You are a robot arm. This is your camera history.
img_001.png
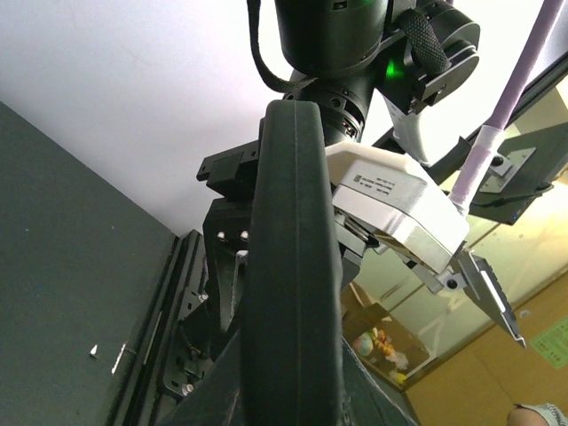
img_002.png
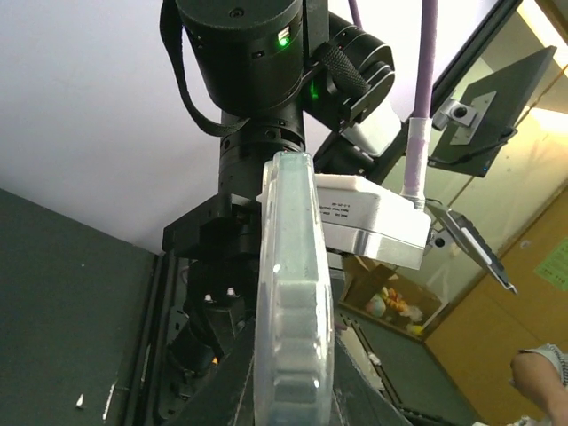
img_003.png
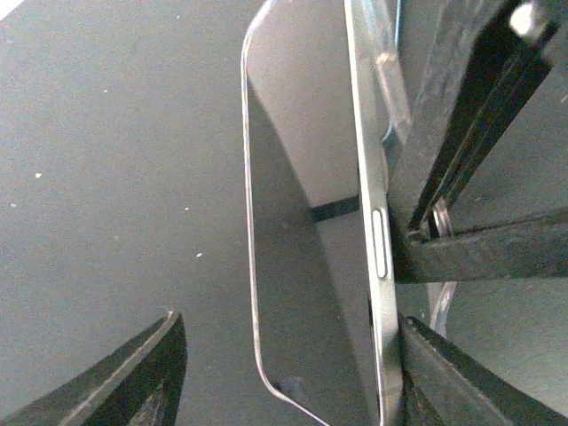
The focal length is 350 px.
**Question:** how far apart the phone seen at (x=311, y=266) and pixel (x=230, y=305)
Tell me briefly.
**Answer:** Just about 4.7 centimetres.

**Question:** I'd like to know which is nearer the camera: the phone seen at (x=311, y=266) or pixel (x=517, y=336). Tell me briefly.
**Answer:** Pixel (x=517, y=336), it seems.

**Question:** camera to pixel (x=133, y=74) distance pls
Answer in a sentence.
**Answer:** I'd say 27.8 centimetres.

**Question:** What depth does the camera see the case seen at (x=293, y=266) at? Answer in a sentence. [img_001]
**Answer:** I'd say 5.4 centimetres.

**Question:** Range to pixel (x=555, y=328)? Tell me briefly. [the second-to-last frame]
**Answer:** Looks like 271.9 centimetres.

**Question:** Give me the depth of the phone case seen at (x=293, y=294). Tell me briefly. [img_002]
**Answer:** 5.8 centimetres from the camera.

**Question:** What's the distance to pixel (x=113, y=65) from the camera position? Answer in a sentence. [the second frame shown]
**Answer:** It's roughly 59.3 centimetres from the lens.

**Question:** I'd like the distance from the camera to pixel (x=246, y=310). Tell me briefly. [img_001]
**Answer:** Maybe 5.2 centimetres.

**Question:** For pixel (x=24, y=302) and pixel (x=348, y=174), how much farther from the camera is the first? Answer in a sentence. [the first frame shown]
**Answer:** My estimate is 21.7 centimetres.

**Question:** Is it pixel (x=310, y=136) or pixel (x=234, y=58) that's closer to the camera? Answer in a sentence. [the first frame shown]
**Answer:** The closer one is pixel (x=310, y=136).

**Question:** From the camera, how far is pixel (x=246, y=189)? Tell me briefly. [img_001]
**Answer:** 17.1 centimetres, roughly.

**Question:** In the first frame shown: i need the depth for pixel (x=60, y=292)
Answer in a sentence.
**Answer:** It's 39.7 centimetres away.

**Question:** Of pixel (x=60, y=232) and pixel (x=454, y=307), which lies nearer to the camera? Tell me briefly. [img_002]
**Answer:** Closer: pixel (x=60, y=232)

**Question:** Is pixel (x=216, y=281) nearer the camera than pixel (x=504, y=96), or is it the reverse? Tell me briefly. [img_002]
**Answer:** Closer: pixel (x=216, y=281)

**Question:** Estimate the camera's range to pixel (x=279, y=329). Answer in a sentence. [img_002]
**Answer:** It's roughly 5.6 centimetres from the lens.

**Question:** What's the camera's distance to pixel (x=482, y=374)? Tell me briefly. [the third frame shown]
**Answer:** Looks like 6.1 centimetres.

